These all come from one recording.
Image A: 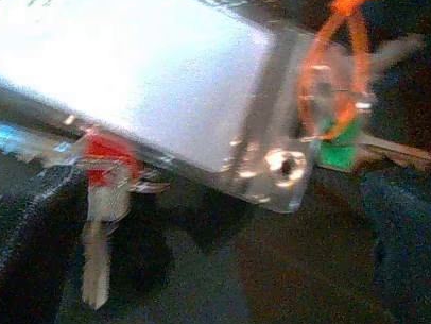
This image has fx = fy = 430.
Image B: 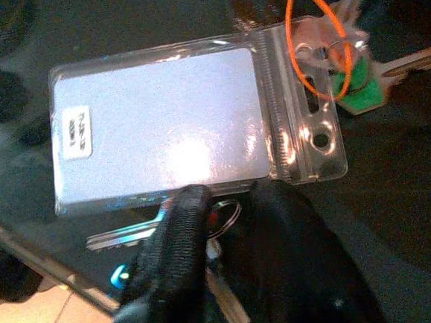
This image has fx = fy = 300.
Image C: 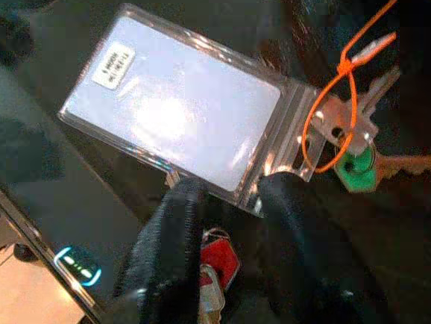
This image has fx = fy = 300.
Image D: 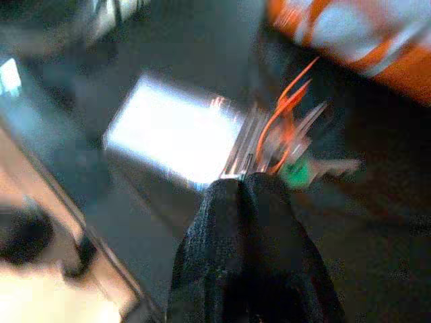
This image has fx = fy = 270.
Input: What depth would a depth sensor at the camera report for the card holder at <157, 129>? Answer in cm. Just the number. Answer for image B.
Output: 10.9
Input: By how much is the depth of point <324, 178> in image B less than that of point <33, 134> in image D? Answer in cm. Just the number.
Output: 9.0
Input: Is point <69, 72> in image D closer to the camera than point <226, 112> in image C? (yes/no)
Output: No
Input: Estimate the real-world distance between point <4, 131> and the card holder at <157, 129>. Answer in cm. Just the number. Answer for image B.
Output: 8.0
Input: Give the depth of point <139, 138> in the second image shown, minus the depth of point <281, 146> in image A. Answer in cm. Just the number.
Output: -2.1
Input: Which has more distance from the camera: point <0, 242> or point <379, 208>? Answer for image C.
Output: point <0, 242>
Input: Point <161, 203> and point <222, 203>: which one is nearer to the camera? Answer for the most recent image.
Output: point <222, 203>
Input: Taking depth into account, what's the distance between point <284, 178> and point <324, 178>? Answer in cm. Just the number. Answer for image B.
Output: 1.6
